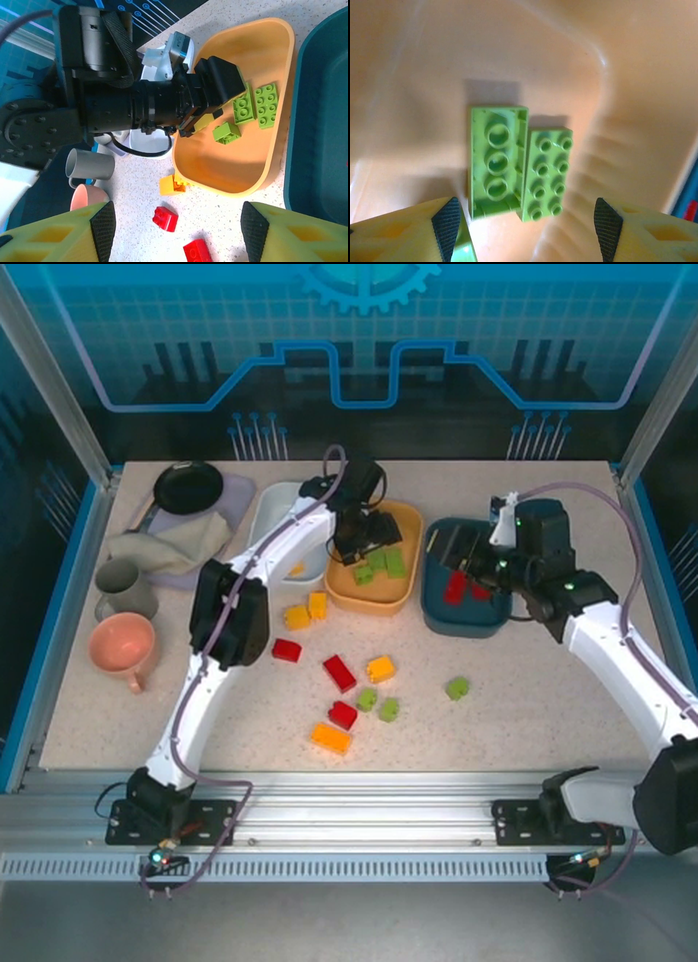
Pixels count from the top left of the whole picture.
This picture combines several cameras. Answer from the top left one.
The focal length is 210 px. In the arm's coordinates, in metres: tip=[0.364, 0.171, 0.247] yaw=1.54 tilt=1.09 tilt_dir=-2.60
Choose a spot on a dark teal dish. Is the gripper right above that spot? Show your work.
Dark teal dish: at (315, 137)
Going straight down, the gripper lands at: (320, 215)
Gap right in the image ≈ 0.017 m, after correcting for the viewing angle (in raw pixels, the point is left of the landing spot)
Gap up in the image ≈ 0.088 m
Image right, in the arm's axes = (cos(yaw), sin(yaw)) = (cos(1.54), sin(1.54)) = (0.031, 1.000)
Image up, in the arm's axes = (-sin(yaw), cos(yaw)) = (-1.000, 0.031)
Move = gap right × image right + gap up × image up = 0.017 × (0.031, 1.000) + 0.088 × (-1.000, 0.031) = (-0.087, 0.020) m
Target = tip + move = (0.364, 0.171) + (-0.087, 0.020) = (0.277, 0.191) m
Distance to move = √((-0.087)² + 0.020²) = 0.089 m
Lined up (within 0.02 m)? 0.089 ≥ 0.02, so no
